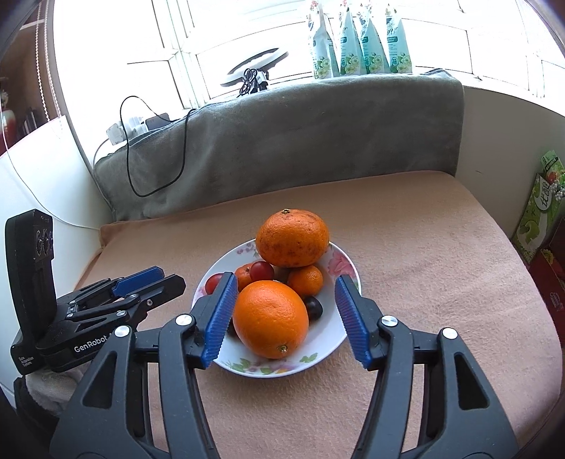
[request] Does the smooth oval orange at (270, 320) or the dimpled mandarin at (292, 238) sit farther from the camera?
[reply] dimpled mandarin
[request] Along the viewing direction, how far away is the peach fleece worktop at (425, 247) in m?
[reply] 0.231
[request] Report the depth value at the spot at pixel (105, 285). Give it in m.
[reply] 0.158
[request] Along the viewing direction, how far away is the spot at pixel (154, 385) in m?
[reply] 0.169
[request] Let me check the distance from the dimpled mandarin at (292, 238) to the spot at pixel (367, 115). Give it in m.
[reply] 0.239
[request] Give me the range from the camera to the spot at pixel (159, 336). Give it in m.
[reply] 0.064
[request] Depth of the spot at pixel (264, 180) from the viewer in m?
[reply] 0.374
